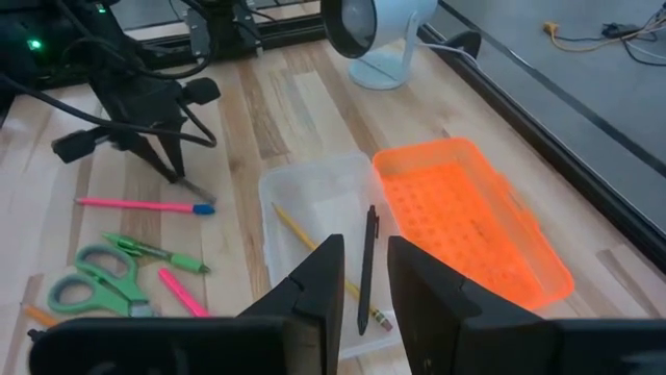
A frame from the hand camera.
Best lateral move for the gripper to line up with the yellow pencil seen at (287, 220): left.
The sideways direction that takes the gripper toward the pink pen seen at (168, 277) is left.
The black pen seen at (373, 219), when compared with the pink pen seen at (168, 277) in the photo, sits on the right.
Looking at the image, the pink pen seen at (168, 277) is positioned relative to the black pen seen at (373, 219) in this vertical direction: down.
